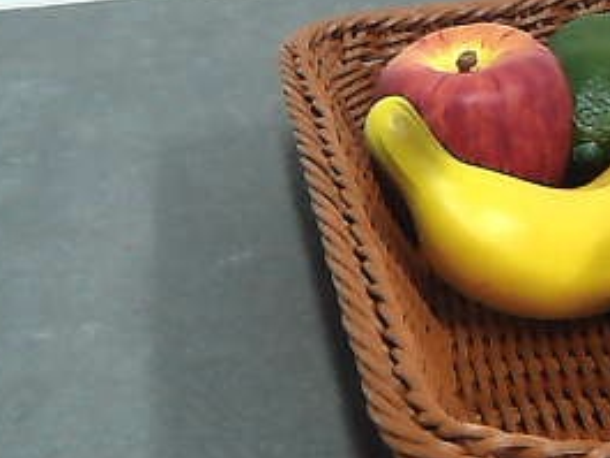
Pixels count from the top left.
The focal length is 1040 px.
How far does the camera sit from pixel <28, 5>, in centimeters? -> 70 cm
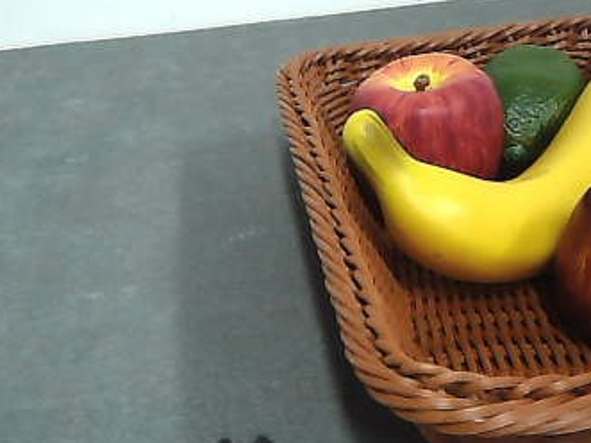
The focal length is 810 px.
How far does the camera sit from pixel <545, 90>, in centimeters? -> 39 cm
